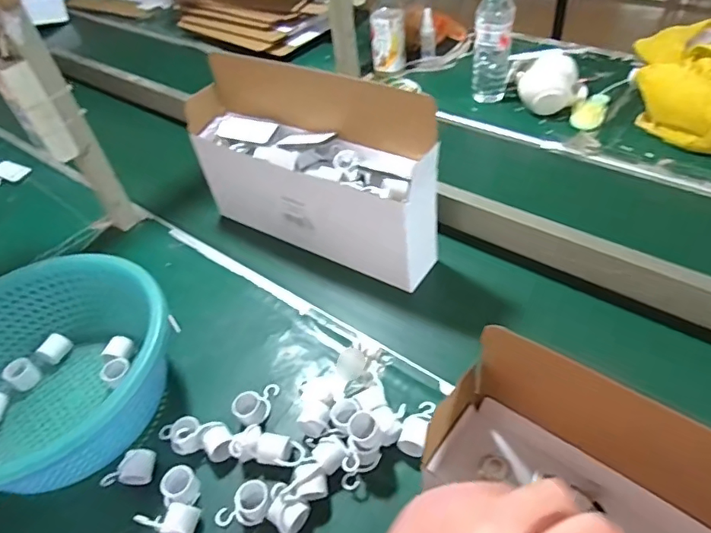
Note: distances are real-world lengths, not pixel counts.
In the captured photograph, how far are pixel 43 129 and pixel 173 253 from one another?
235 millimetres

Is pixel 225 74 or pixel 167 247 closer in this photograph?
pixel 225 74

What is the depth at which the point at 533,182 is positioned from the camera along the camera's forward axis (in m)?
0.937

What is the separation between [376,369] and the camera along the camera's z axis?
573 millimetres

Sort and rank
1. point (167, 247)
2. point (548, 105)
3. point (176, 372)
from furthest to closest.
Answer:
point (548, 105) → point (167, 247) → point (176, 372)

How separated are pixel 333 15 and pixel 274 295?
648mm

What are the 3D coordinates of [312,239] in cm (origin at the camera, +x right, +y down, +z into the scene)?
(-6.1, -3.9, 73.0)

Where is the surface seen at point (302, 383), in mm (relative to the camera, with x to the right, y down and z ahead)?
(-61, 135, 592)

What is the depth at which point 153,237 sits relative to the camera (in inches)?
32.92

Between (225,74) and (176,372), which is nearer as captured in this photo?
(176,372)

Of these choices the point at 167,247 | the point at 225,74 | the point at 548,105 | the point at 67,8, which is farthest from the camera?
the point at 67,8

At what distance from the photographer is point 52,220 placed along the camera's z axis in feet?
3.248

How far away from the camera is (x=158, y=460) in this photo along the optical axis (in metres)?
0.551

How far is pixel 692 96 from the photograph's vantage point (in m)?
0.783

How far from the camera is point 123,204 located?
835 mm

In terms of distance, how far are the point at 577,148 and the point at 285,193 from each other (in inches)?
20.65

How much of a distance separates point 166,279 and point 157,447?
27.2cm

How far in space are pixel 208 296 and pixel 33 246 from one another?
1.521ft

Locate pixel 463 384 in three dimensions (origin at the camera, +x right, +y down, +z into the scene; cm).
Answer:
(7.6, 8.3, 35.8)

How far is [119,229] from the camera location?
0.855 meters

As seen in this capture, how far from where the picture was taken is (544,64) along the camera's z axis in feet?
2.993

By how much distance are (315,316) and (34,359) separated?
0.347 m

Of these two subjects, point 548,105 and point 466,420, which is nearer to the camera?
point 466,420
